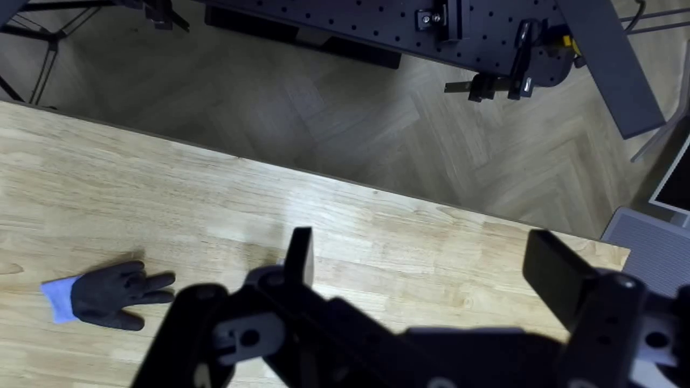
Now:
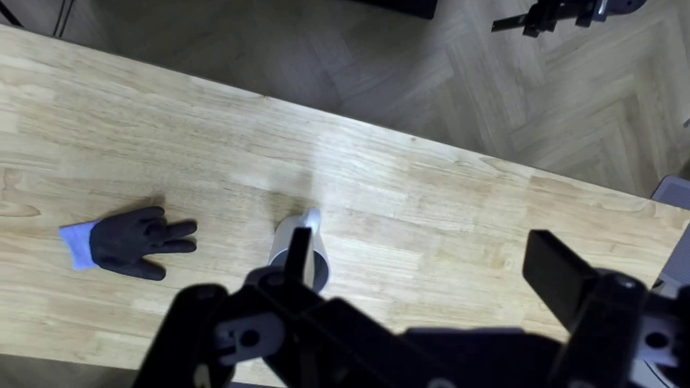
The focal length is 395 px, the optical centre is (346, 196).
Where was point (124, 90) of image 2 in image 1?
[108, 155]
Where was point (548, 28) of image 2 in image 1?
[488, 96]
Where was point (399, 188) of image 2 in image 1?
[364, 236]
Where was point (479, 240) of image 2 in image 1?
[440, 281]
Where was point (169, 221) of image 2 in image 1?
[148, 273]
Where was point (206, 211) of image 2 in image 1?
[183, 263]
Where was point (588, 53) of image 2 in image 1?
[541, 97]
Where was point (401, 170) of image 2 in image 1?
[365, 220]
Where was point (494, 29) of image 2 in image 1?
[446, 90]
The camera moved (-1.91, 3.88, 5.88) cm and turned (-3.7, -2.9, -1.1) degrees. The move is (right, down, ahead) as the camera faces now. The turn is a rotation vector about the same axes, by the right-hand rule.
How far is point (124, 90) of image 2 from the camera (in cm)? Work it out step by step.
Same point in image 1: (108, 155)
Lens distortion: small
Corrected for the turn = (108, 155) rotated by (3.7, 2.9, 1.1) degrees = (134, 126)
Shift in y = 126 - 90 = 36 px
Pixels from centre = 126 - 196 = -70 px
Depth = (focal length × move down - pixels from centre × move ahead) / shift = (395 × 3.88 - (-70) × 5.88) / 36 = (1532.6 - (-411.6)) / 36 = 1944.2 / 36 = 54.0 cm
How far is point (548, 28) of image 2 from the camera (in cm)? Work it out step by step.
Same point in image 1: (488, 96)
Lens distortion: small
Corrected for the turn = (488, 96) rotated by (3.7, 2.9, 1.1) degrees = (516, 69)
Shift in y = 69 - 28 = 41 px
Pixels from centre = 69 - 196 = -127 px
Depth = (focal length × move down - pixels from centre × move ahead) / shift = (395 × 3.88 - (-127) × 5.88) / 41 = (1532.6 - (-746.76)) / 41 = 2279.36 / 41 = 55.6 cm
